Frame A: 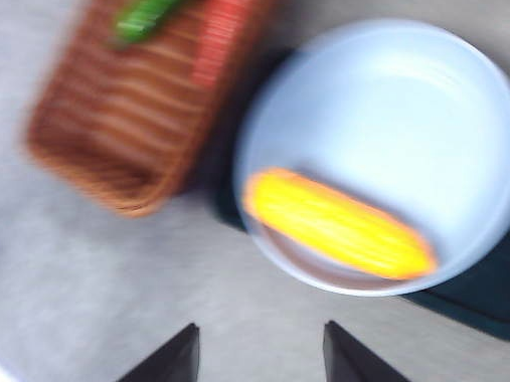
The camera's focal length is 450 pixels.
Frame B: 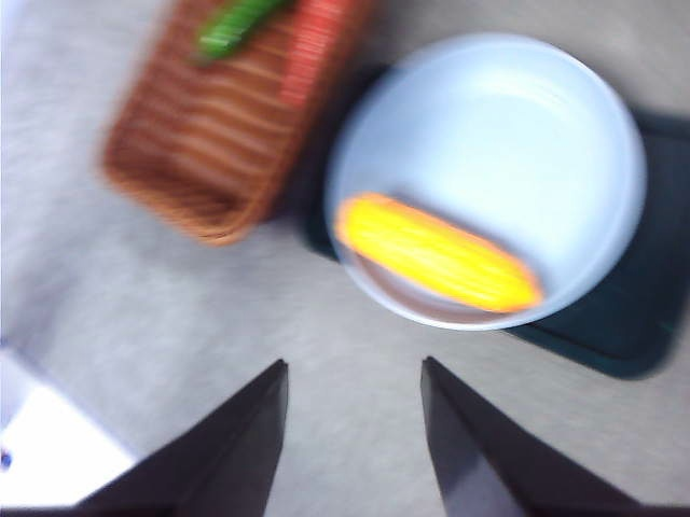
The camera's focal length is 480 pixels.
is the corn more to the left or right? right
